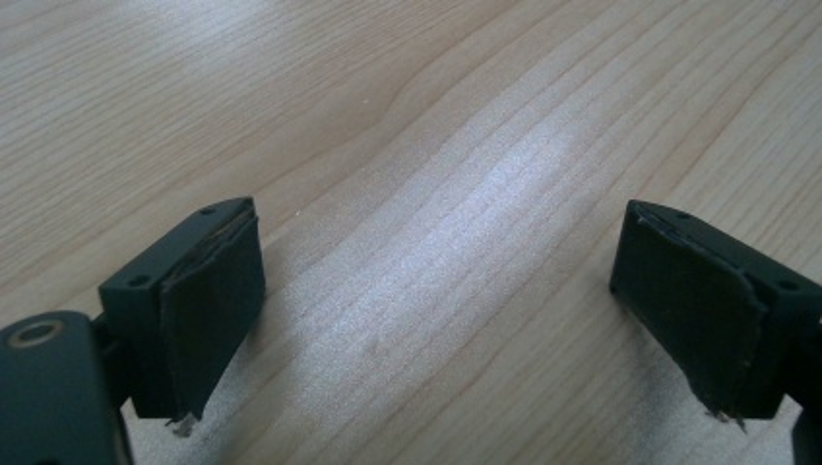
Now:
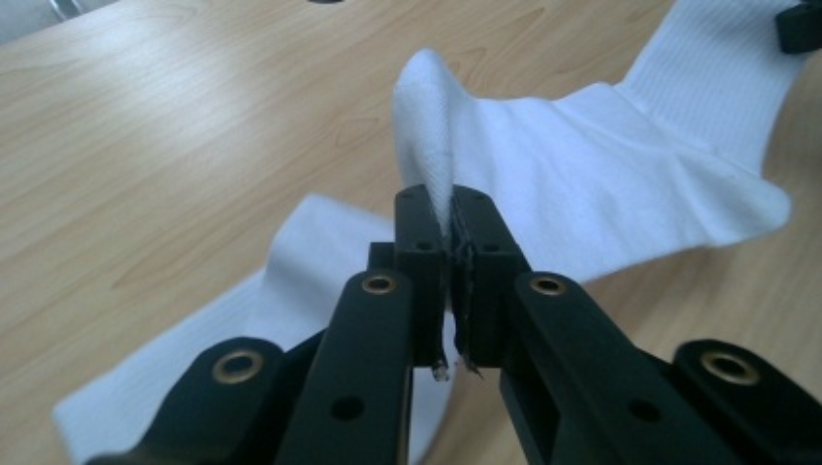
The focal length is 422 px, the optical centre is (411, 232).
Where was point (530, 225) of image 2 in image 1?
out of view
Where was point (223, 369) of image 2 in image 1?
on the gripper
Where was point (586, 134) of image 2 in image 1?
out of view
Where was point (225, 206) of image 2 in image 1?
out of view
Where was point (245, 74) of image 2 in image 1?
out of view
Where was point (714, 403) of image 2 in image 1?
on the gripper
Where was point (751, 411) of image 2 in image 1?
on the gripper
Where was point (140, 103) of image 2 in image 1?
out of view
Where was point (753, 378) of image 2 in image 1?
on the gripper
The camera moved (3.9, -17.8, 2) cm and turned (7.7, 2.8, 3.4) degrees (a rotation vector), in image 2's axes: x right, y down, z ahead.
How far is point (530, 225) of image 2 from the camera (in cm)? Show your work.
In image 1: out of view, so can't triangulate
Depth ≈ 16.3 cm
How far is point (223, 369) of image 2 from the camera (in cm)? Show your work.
In image 1: it moves with the camera, so can't triangulate
Depth ≈ 6.0 cm
